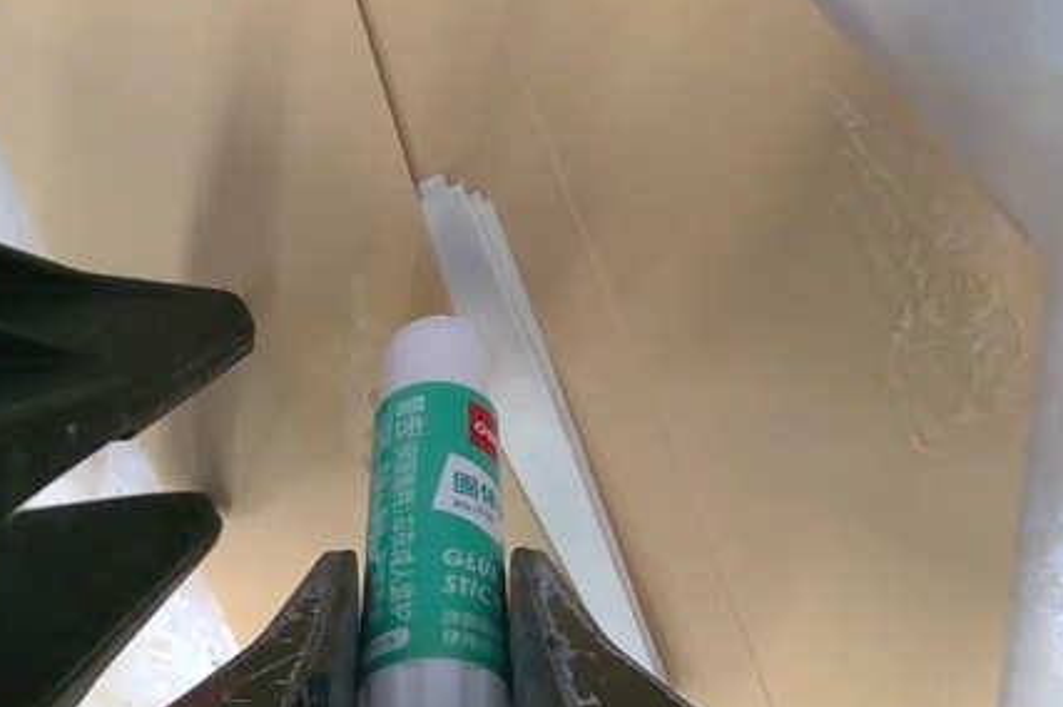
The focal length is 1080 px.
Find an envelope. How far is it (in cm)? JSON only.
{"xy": [342, 8], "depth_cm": 17.1}
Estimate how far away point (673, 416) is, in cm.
17.0
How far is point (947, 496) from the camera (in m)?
0.15
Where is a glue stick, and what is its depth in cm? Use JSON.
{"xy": [421, 449], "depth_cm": 15.1}
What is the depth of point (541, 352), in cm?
17.6
